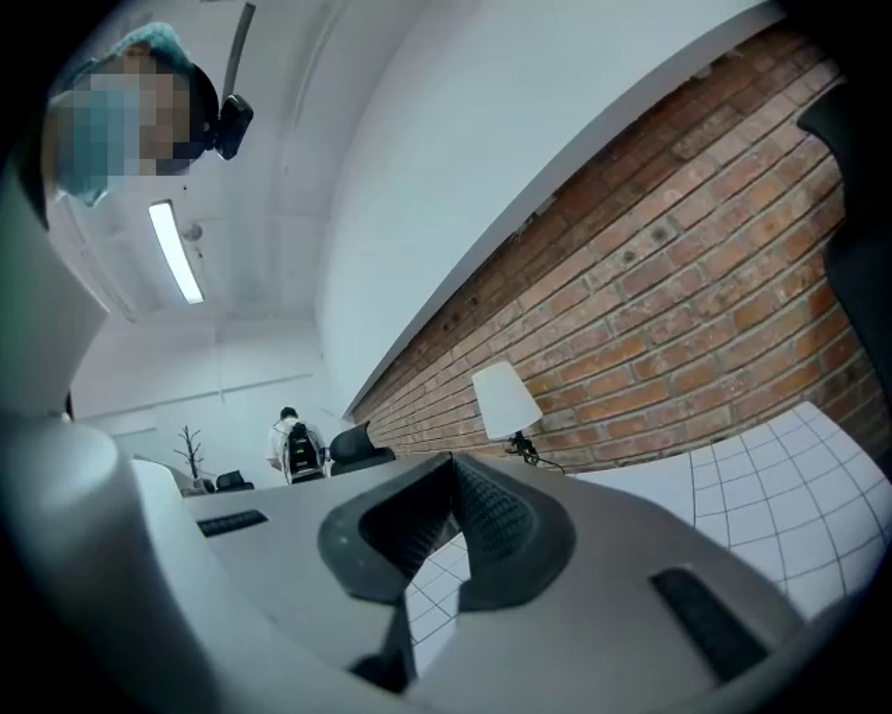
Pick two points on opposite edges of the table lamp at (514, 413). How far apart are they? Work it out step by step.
Real size ≈ 14.2 cm
Endpoints: (485, 428), (535, 403)
Size in pixels = √((535 - 485)² + (428 - 403)²) = 56 px
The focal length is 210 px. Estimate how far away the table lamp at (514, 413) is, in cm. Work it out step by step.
Depth = focal length × real size / size in pixels = 210 × 14.2 / 56 = 53.2 cm
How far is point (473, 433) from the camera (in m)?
0.852
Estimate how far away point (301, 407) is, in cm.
243.5
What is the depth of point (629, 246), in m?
0.355
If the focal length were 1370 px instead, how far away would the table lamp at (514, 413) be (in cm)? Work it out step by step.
Depth = focal length × real size / size in pixels = 1370 × 14.2 / 56 = 347.4 cm
